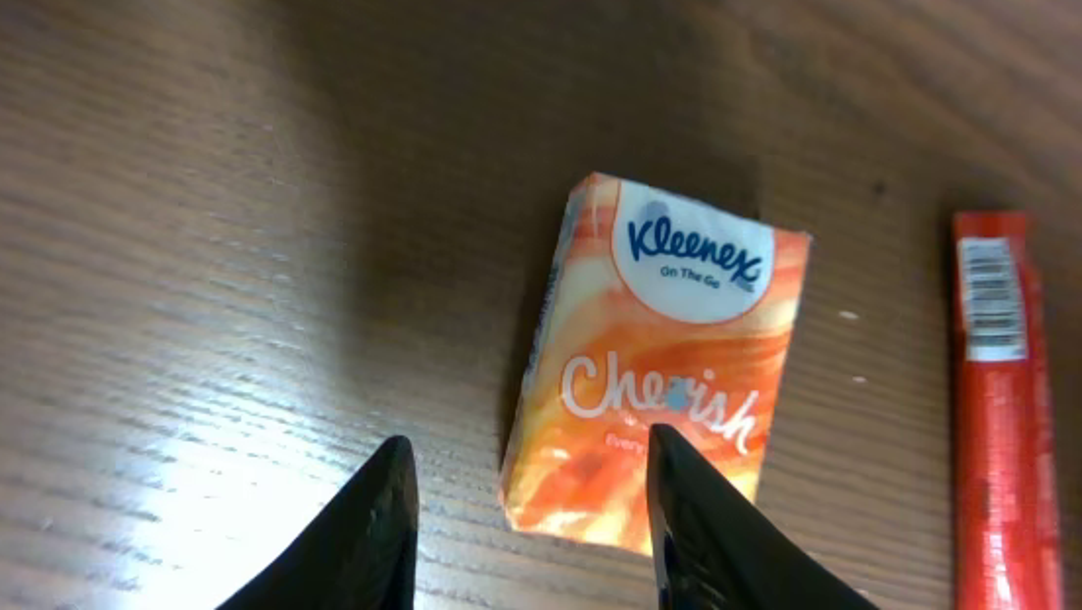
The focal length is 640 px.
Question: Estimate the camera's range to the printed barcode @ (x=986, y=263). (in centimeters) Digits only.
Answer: 16.9

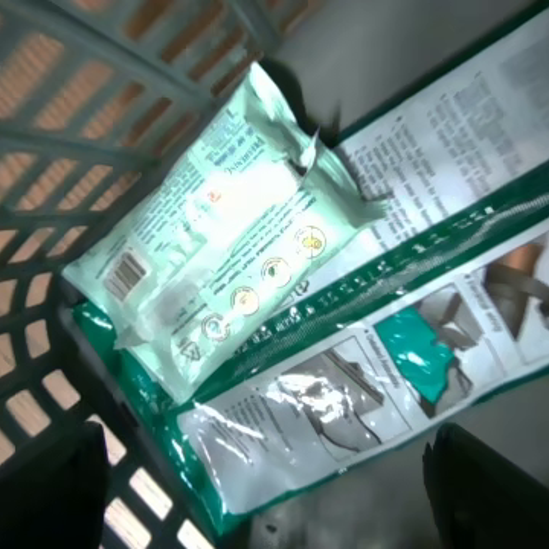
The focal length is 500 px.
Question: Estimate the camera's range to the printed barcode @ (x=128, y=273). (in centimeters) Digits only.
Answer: 22.5

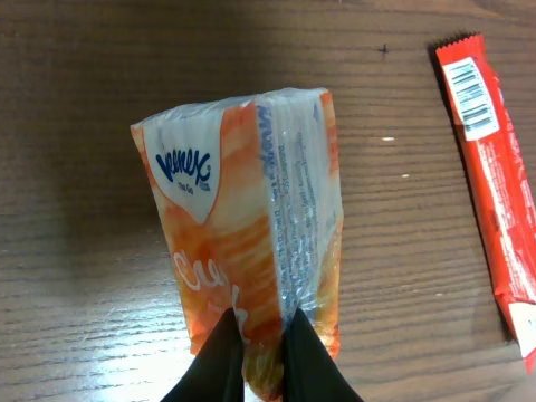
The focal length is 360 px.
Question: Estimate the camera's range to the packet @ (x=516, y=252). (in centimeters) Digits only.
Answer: 15.9

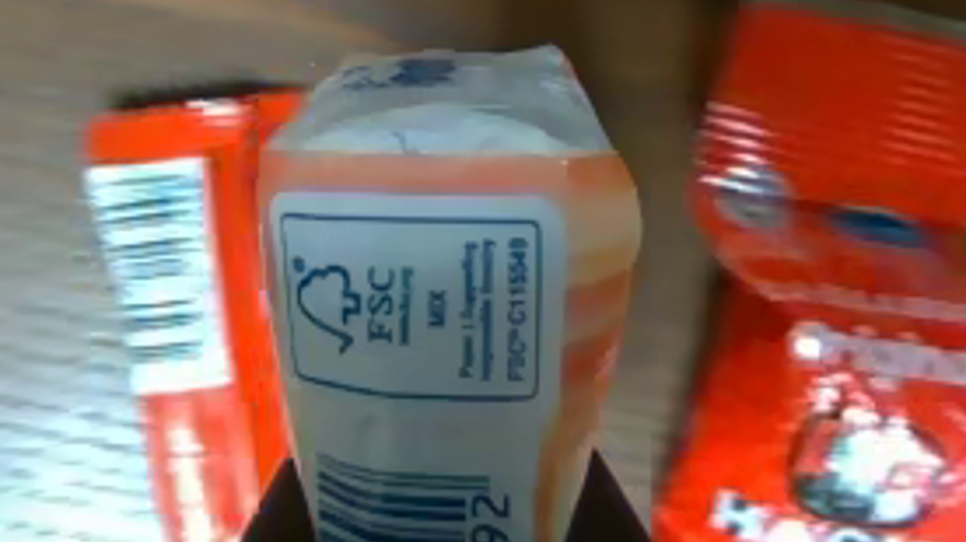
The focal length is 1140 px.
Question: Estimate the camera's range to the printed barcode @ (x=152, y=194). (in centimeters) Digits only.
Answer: 16.2

